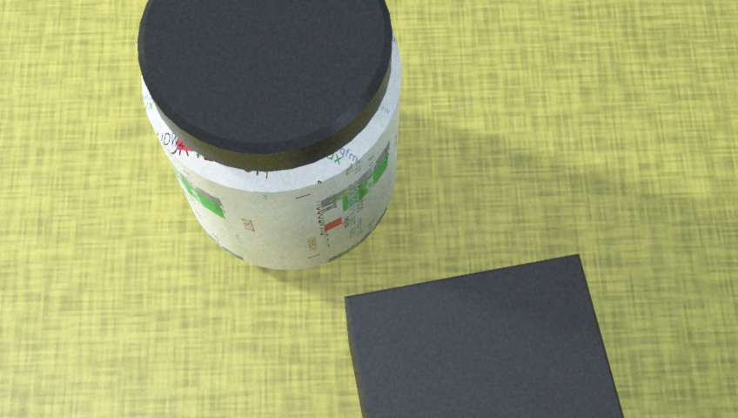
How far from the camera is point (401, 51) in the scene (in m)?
0.35

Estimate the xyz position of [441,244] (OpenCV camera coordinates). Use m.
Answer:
(0.024, 0.012, 0.329)

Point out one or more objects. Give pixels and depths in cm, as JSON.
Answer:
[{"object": "jar", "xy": [276, 119], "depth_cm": 24.1}]

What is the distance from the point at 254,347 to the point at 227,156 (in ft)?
0.30

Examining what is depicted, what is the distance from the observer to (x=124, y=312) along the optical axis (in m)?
0.32

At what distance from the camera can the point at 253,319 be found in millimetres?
321

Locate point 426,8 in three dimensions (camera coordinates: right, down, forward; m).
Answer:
(0.021, -0.072, 0.360)

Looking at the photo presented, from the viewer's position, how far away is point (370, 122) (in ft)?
0.85

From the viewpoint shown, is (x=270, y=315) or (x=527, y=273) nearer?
(x=527, y=273)

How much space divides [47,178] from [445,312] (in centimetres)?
15.2

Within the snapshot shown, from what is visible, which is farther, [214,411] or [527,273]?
[214,411]

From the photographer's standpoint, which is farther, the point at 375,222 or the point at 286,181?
the point at 375,222

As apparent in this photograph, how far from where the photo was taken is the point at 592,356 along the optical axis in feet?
0.85

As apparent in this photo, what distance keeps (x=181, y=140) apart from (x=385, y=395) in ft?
0.27

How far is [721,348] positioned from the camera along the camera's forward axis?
317mm

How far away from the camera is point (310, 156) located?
247 mm

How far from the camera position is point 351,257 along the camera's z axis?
0.33m

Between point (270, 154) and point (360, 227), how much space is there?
74 millimetres
